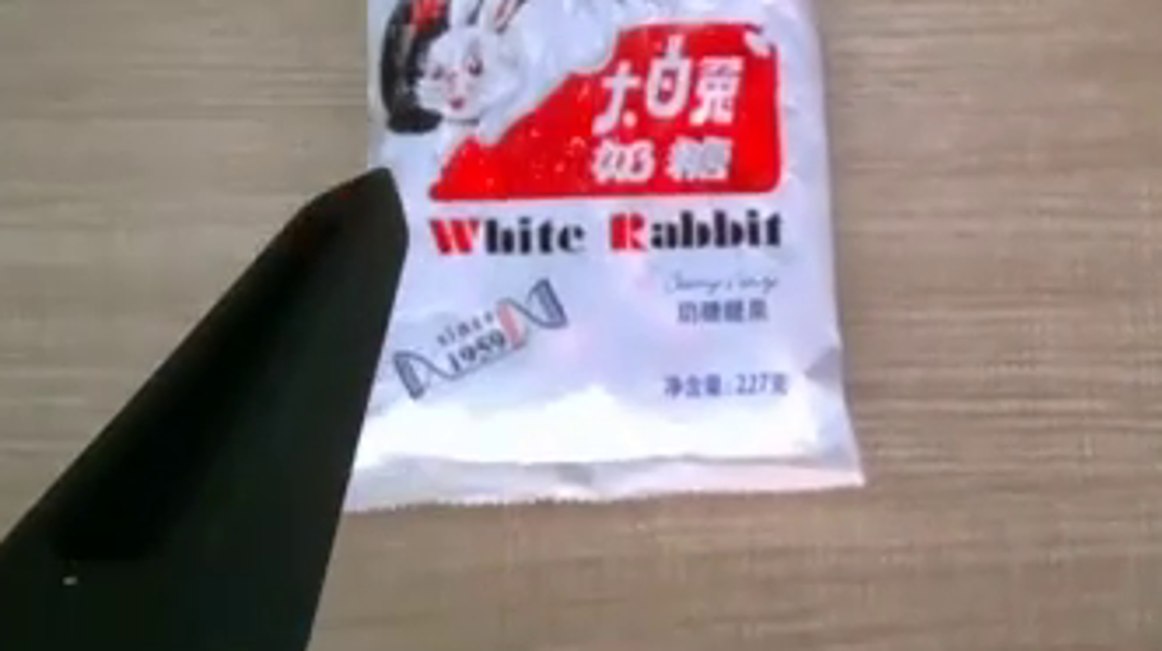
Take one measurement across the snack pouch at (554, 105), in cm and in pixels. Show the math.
Physical size ≈ 11.6 cm
Opposite edges: (372, 111), (820, 98)
Apparent size = √((820 - 372)² + (111 - 98)²) = 448 px
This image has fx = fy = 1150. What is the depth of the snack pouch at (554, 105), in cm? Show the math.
Depth = focal length × physical size / apparent size = 1150 × 11.6 / 448 = 29.8 cm
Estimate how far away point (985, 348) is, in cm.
31.2
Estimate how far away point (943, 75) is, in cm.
32.0
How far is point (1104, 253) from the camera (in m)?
0.312
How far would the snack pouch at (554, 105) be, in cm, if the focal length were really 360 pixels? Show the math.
Depth = focal length × physical size / apparent size = 360 × 11.6 / 448 = 9.3 cm
